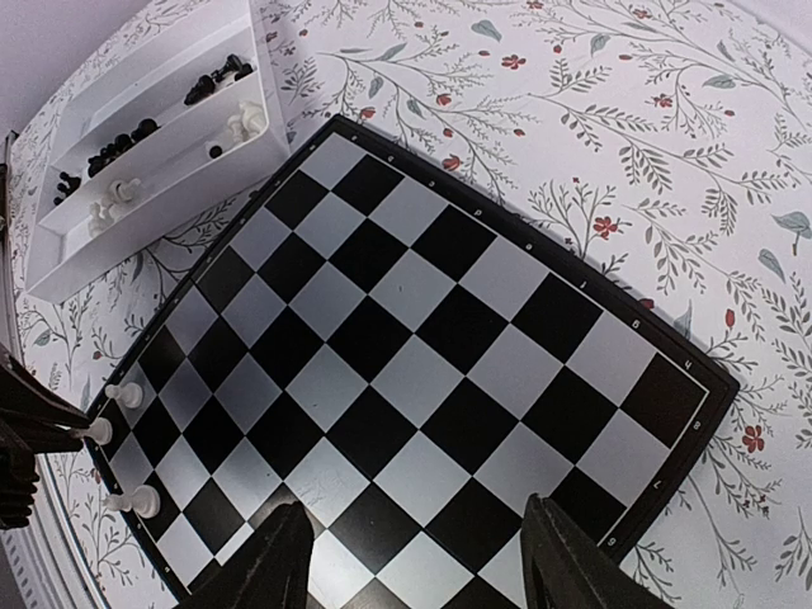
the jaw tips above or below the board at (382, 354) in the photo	below
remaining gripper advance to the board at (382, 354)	110 mm
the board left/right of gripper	left
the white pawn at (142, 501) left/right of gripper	left
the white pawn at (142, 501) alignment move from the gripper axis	149 mm left, then 96 mm down
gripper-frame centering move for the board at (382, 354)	13 mm left, then 21 mm down
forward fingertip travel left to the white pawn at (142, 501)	65 mm
